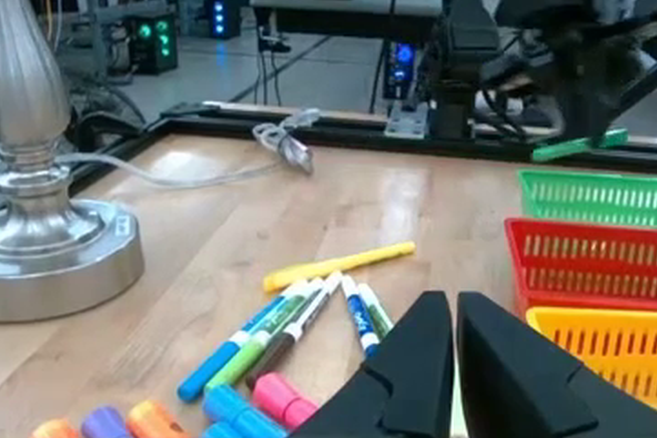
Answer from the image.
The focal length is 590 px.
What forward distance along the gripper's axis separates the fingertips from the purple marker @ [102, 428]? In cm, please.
13.5
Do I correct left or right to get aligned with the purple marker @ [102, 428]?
left
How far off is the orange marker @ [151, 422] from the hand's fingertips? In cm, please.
23.9
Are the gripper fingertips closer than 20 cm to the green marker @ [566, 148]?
no
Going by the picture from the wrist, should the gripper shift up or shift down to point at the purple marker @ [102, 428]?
down
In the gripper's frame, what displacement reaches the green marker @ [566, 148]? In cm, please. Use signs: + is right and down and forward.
13.1, 6.2, 37.4
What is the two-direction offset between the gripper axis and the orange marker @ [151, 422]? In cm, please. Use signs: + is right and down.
-13.0, 14.3
